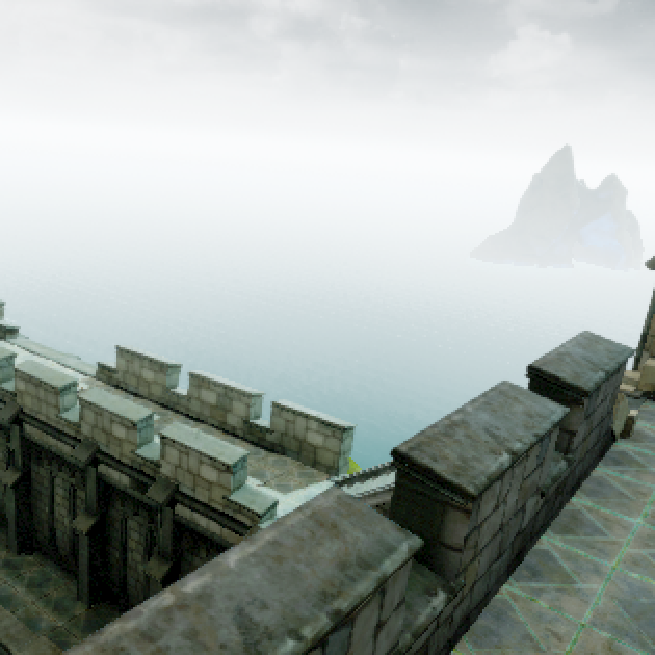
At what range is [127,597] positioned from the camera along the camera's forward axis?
17.0 meters

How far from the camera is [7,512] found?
1887 cm

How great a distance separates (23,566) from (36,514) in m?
1.56

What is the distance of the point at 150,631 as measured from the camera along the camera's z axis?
2783 mm

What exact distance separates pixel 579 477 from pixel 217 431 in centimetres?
1178

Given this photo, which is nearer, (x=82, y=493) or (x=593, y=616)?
(x=593, y=616)

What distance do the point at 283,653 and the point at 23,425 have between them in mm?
17600

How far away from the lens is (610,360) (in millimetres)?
8583

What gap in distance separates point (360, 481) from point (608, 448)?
688cm

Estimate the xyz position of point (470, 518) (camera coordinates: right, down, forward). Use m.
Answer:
(1.01, 1.42, 4.92)

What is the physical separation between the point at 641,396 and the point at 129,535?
40.0 ft

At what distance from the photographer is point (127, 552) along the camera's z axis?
1676 cm

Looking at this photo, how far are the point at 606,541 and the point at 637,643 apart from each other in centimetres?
172

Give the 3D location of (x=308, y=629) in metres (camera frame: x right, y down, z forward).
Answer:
(-0.10, 1.45, 3.08)

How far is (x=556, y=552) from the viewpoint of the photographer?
7204 millimetres

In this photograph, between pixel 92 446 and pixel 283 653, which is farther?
pixel 92 446

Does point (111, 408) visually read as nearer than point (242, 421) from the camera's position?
Yes

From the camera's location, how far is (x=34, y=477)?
18731mm

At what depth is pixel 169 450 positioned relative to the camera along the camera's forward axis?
14.9 metres

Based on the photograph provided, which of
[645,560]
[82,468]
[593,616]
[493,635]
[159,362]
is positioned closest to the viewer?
[493,635]

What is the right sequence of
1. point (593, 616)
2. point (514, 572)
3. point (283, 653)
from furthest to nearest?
point (514, 572) → point (593, 616) → point (283, 653)

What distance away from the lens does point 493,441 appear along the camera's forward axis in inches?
219

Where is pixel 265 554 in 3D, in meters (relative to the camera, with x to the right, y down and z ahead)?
(-0.35, 1.24, 3.48)
